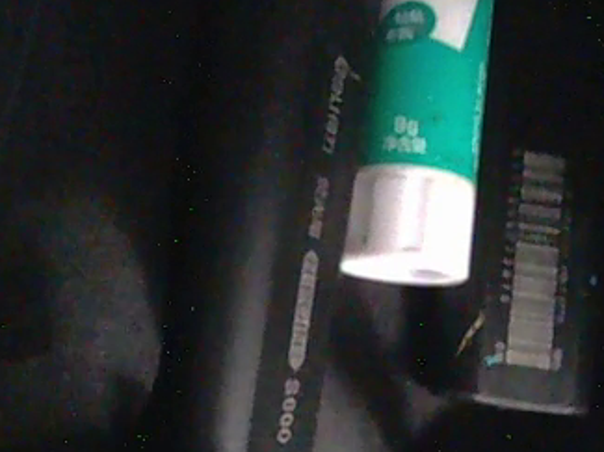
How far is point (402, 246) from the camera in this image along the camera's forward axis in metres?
0.104

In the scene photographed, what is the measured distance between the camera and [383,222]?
106 millimetres

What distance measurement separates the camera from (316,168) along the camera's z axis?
100mm

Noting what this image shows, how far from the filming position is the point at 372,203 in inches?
4.22

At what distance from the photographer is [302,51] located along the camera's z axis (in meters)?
0.099

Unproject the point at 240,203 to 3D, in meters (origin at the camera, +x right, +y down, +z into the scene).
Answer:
(-0.008, -0.003, 0.097)

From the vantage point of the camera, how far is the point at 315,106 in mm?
101

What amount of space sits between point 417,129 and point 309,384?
0.039 metres

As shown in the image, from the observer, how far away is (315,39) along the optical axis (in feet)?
0.328

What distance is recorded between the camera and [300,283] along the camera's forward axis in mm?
96

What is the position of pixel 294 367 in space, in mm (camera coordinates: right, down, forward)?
(-1, 19, 95)

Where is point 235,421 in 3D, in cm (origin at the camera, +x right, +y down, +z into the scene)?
(-0.9, 2.5, 9.0)

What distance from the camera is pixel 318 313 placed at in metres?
0.099

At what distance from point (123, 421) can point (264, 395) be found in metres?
0.024
